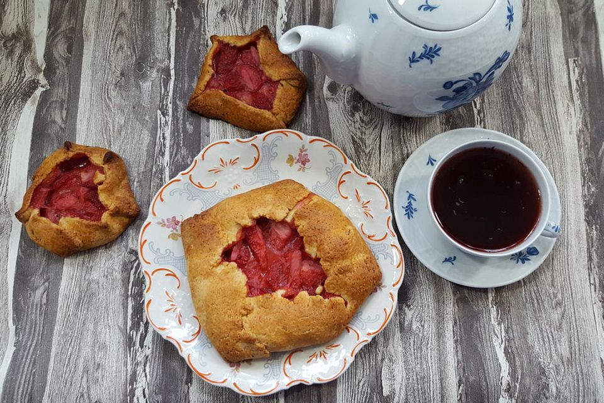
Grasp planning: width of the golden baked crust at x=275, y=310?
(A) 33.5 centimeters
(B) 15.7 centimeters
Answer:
(B)
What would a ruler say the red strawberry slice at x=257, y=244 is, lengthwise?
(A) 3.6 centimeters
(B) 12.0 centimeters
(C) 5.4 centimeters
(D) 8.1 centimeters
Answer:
(A)
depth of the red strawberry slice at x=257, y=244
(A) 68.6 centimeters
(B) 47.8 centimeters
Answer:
(A)
